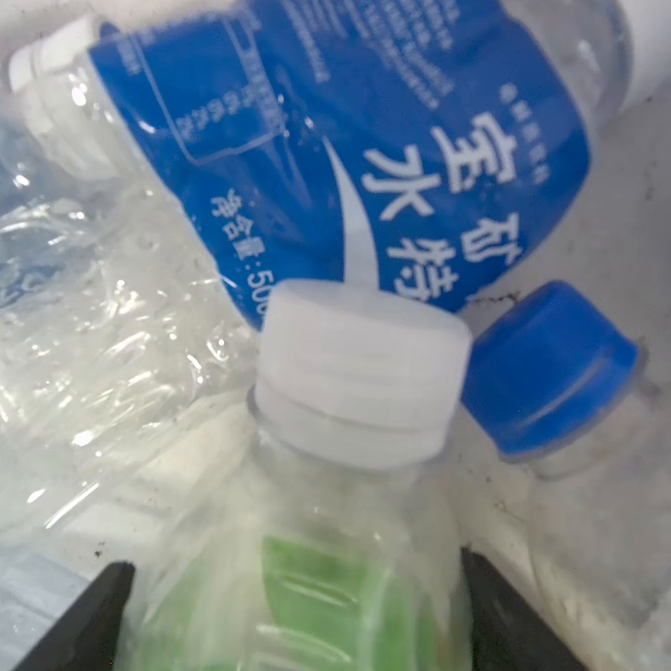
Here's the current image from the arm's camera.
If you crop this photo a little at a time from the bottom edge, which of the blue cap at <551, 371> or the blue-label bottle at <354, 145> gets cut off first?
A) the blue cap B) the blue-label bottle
A) the blue cap
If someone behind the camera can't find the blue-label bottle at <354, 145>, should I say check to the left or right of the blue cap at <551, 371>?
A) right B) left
B) left
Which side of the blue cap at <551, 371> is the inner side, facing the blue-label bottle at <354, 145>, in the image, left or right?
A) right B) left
B) left
